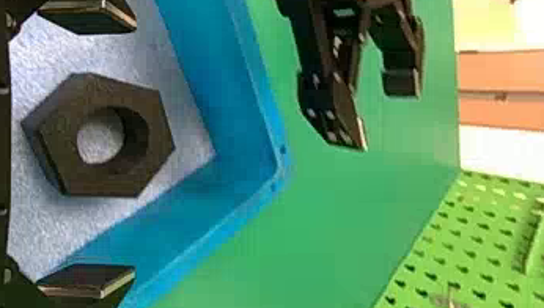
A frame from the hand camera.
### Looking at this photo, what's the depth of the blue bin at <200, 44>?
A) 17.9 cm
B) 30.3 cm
B) 30.3 cm

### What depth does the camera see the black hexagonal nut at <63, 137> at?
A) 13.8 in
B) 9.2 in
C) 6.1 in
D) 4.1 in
B) 9.2 in

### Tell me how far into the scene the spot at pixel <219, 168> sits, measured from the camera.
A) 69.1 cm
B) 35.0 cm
B) 35.0 cm

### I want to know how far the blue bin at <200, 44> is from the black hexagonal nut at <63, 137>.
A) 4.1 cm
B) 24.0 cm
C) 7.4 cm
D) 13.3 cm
D) 13.3 cm

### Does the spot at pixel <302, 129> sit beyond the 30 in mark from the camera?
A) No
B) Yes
A) No

